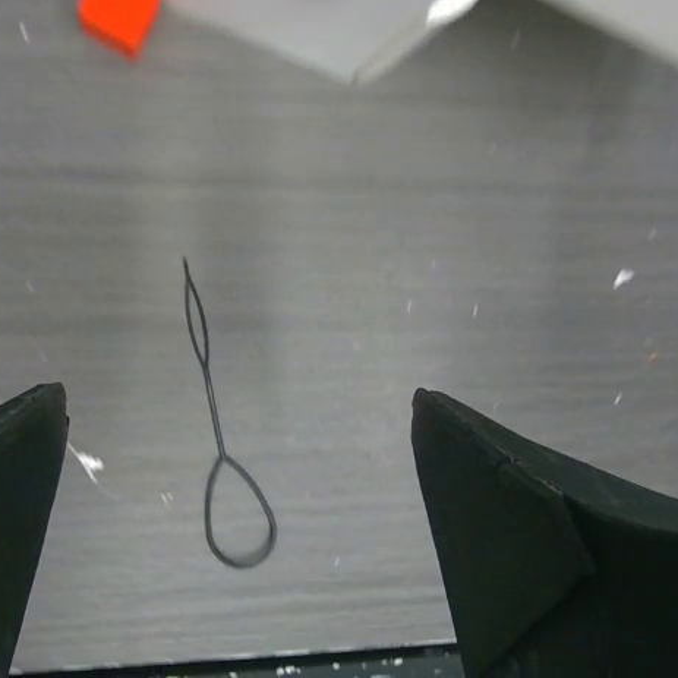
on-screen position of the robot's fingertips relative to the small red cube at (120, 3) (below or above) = below
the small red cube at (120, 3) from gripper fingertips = 0.18 metres
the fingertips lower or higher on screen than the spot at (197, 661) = higher
